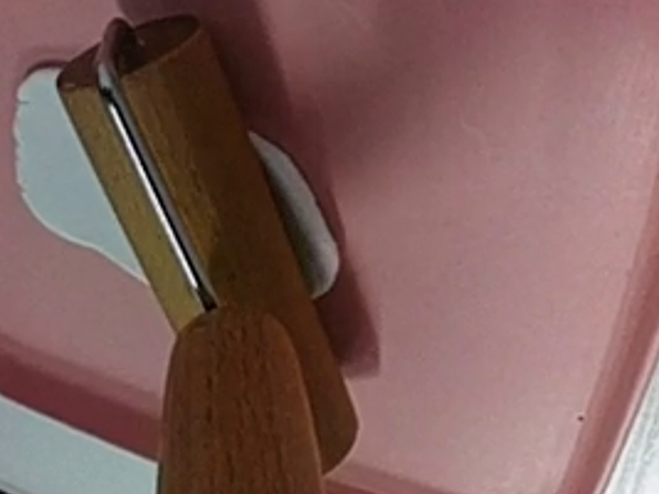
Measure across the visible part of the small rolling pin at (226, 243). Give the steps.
Physical size: about 2.9 cm
Edge pixels: (145, 278), (282, 221)
Size in pixels = sqrt((282 - 145)^2 + (278 - 221)^2) = 148 px
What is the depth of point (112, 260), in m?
0.226
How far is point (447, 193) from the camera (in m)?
0.164
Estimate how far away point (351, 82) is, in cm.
15.9
